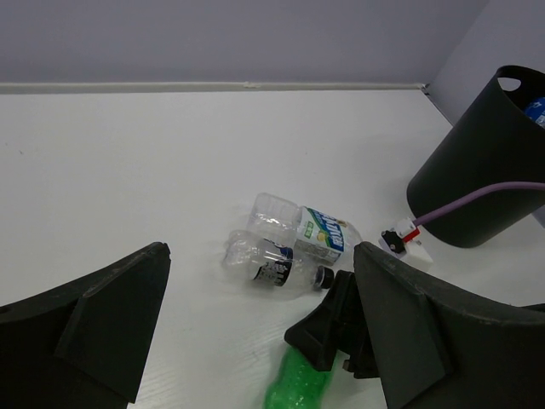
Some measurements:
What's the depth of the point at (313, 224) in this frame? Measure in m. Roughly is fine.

0.46 m

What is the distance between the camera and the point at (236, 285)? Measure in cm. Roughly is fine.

45 cm

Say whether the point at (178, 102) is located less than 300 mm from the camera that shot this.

Nope

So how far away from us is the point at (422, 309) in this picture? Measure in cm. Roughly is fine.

8 cm

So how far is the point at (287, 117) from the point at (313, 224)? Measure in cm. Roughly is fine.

32 cm

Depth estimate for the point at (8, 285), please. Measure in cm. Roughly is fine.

38 cm

